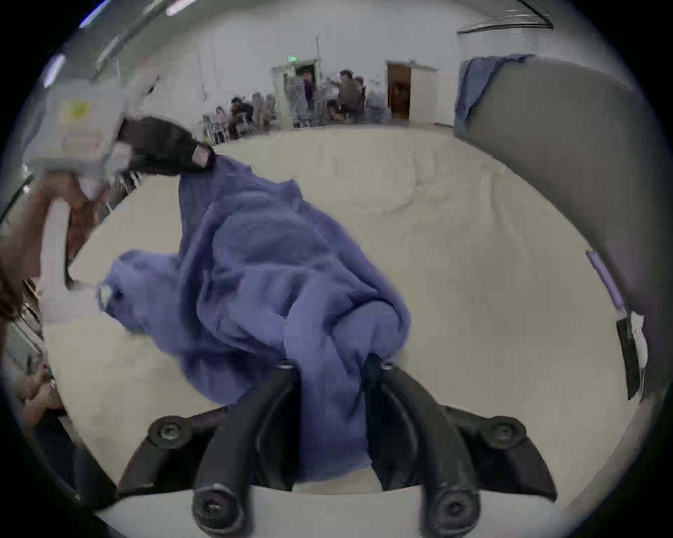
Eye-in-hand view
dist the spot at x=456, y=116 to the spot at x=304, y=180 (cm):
103.9
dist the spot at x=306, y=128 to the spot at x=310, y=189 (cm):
378.3
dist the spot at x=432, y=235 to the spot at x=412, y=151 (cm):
45.6
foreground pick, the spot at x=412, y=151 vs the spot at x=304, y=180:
spot at x=304, y=180
